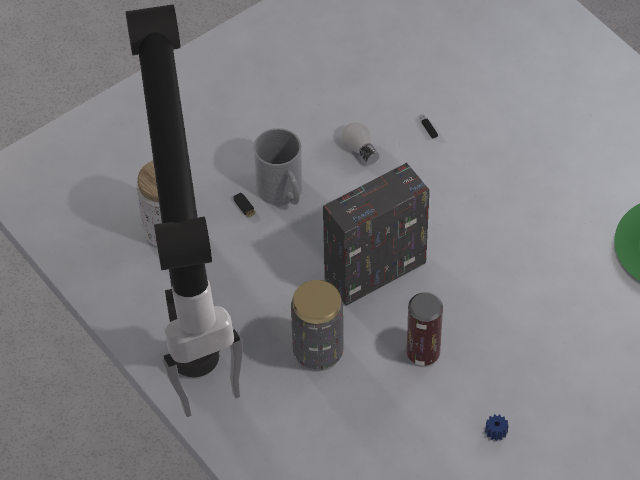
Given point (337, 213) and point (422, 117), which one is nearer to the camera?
point (337, 213)

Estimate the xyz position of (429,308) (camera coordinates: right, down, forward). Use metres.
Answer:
(0.166, 0.104, 3.067)

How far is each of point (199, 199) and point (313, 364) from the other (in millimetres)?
389

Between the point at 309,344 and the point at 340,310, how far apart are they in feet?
0.248

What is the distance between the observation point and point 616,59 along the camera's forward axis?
3529 millimetres

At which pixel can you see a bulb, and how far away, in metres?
(359, 141), 3.379 metres

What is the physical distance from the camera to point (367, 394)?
3136mm

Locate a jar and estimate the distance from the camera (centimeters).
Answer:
[317, 324], 306.1 centimeters

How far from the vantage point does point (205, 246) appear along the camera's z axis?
2.486 metres

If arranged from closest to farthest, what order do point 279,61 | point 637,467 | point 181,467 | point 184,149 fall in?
point 184,149 → point 637,467 → point 279,61 → point 181,467

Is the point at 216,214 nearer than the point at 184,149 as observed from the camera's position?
No

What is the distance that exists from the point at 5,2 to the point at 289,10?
1.384 metres

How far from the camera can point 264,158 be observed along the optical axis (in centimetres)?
335.7

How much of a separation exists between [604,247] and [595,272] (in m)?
0.053

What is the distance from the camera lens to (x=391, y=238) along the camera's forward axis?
3.161 meters

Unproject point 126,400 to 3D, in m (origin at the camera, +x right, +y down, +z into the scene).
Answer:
(-0.397, 0.329, 4.145)

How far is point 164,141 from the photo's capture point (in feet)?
8.367

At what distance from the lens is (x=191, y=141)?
135.26 inches

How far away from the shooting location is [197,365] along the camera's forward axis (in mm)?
3132
